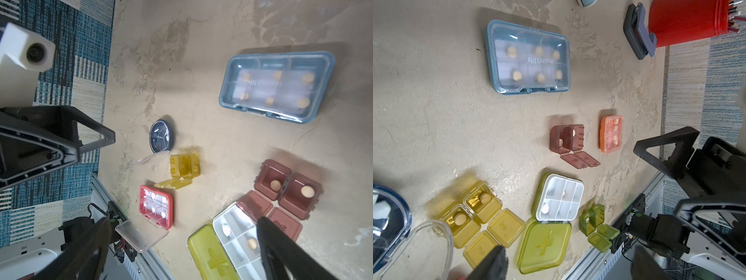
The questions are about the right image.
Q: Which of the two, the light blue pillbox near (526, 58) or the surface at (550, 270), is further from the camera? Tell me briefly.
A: The surface at (550, 270) lies farther out.
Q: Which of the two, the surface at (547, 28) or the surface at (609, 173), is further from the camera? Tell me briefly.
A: The surface at (609, 173) lies farther out.
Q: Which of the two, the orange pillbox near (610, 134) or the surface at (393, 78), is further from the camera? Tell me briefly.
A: The orange pillbox near (610, 134) lies farther out.
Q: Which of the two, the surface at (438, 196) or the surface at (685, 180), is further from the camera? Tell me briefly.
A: The surface at (685, 180) lies farther out.
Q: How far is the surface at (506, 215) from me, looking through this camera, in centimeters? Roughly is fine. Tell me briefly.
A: It's roughly 21 cm from the lens.
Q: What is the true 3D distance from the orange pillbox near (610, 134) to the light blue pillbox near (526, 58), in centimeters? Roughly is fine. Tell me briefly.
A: 22 cm or so.
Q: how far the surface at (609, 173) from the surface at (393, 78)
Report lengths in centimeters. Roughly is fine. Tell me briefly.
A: Roughly 38 cm.
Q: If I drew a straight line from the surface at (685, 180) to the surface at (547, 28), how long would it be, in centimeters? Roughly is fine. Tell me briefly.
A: Roughly 26 cm.
